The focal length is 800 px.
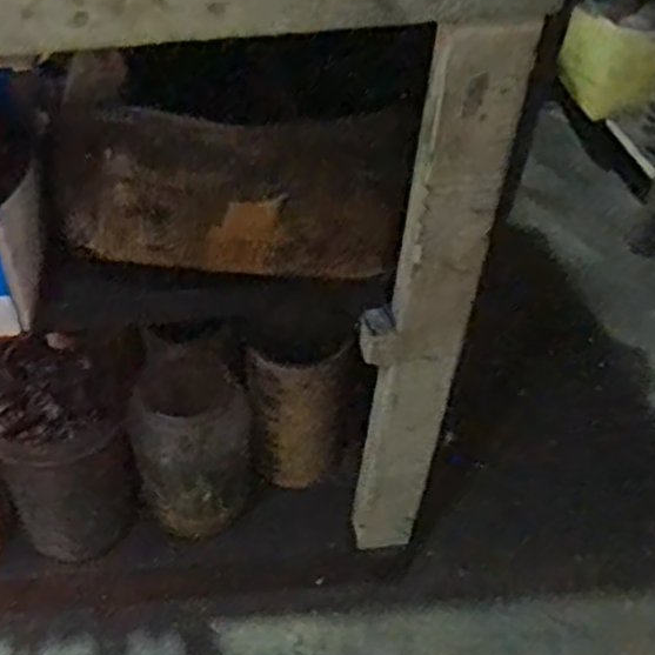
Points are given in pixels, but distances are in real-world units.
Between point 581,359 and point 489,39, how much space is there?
0.940 meters

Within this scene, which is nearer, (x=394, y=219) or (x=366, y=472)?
(x=394, y=219)

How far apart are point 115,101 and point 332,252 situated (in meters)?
0.270

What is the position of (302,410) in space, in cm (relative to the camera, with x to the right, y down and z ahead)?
(-3.4, 10.8, 100.8)

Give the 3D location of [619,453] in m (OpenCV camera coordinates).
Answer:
(0.418, 0.194, 1.253)

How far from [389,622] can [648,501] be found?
1.337ft

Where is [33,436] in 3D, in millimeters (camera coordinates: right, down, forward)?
(-324, 120, 839)

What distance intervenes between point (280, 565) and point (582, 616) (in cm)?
40.1

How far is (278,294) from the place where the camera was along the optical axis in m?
0.876

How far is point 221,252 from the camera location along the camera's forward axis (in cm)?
80.1

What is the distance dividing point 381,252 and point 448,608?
51.9cm

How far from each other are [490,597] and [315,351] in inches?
17.51

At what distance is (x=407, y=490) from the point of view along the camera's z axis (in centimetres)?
96.8

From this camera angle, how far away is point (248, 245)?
0.798 m

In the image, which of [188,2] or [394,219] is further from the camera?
[394,219]

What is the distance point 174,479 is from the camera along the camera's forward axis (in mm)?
920

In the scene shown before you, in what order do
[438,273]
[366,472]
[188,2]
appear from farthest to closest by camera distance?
1. [366,472]
2. [438,273]
3. [188,2]

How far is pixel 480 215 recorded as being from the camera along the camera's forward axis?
0.745 meters

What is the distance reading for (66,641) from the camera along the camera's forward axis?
3.164 feet

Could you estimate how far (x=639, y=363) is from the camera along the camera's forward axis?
1462 millimetres

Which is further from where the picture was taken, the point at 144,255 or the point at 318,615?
the point at 318,615

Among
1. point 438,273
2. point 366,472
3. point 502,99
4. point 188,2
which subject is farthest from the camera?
point 366,472

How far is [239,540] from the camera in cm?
105.6
